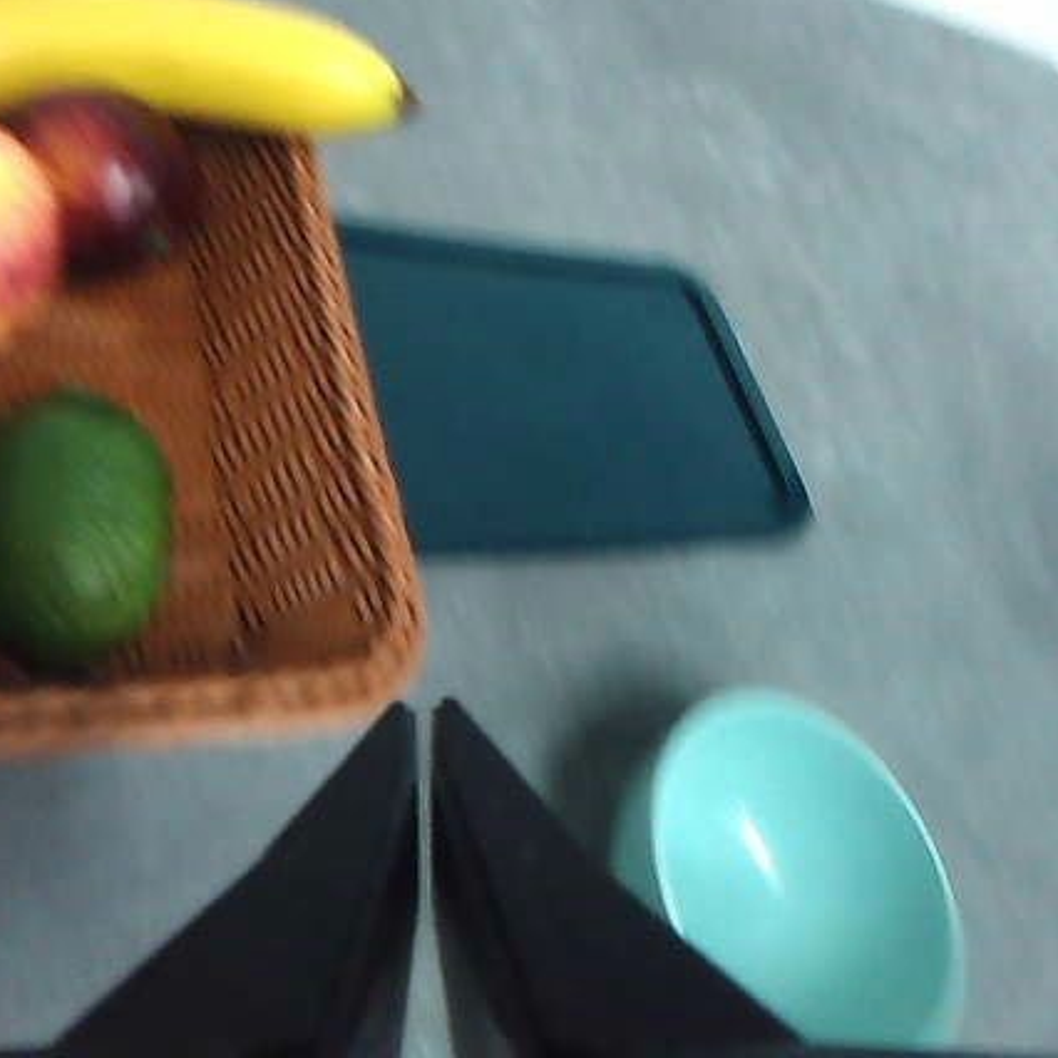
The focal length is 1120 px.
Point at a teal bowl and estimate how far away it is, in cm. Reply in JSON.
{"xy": [773, 840], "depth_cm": 40.8}
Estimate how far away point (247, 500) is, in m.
0.37
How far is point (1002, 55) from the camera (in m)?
1.03
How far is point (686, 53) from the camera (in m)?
0.73
